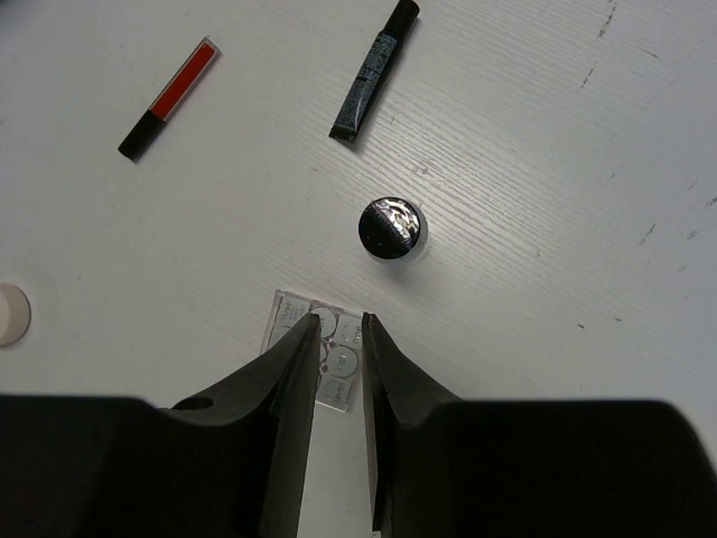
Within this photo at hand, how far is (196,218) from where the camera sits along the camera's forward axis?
32.0 centimetres

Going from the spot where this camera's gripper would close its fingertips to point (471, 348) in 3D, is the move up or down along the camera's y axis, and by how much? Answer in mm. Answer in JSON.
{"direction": "down", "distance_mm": 30}

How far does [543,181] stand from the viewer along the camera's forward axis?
27.7 cm

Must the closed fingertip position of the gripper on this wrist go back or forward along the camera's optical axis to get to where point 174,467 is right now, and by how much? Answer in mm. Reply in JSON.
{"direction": "back", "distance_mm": 109}

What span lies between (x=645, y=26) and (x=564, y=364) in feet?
0.70

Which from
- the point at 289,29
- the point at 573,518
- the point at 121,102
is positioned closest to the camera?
the point at 573,518

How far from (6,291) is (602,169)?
1.440 ft

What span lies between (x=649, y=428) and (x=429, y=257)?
25.9cm

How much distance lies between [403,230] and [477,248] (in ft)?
0.32

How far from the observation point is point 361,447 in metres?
0.30

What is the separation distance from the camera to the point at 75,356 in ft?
1.11

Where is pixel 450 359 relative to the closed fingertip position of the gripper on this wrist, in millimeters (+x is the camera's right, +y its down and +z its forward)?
(67, 38, 138)

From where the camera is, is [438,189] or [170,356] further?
[170,356]

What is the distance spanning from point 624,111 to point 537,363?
0.544 ft

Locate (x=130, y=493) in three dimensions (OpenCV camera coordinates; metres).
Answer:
(-0.017, 0.017, 0.033)

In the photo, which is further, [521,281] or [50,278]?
[50,278]

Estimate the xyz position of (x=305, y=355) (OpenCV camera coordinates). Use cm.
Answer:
(-1.3, 2.0, 11.0)

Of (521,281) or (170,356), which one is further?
(170,356)

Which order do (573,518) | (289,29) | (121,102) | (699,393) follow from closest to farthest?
(573,518) → (699,393) → (289,29) → (121,102)

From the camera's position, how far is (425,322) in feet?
0.95

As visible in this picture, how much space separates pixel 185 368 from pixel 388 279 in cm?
16.4

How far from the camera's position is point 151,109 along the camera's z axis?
0.32 m

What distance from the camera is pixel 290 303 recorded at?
300 millimetres

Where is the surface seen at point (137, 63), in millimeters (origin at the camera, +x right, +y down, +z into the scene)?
(-168, -161, 328)

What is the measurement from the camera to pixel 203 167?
31.9 cm

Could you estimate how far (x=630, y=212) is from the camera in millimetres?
268

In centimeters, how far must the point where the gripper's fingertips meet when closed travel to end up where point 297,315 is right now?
15.2
